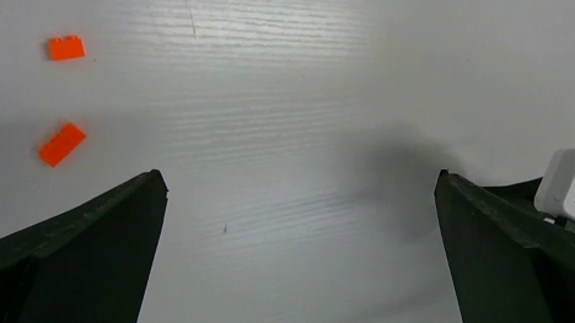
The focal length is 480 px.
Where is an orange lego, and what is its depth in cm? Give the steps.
Location: (65, 140)
Opposite edges: (45, 161), (78, 128)
Size in pixels = sqrt((78 - 45)^2 + (161 - 128)^2) = 47 px
Actual size ≈ 2.4 cm
Depth = focal length * actual size / size in pixels = 480 * 2.4 / 47 = 24.5 cm
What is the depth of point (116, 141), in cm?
27.4
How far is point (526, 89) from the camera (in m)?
0.45
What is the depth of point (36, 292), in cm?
8.2
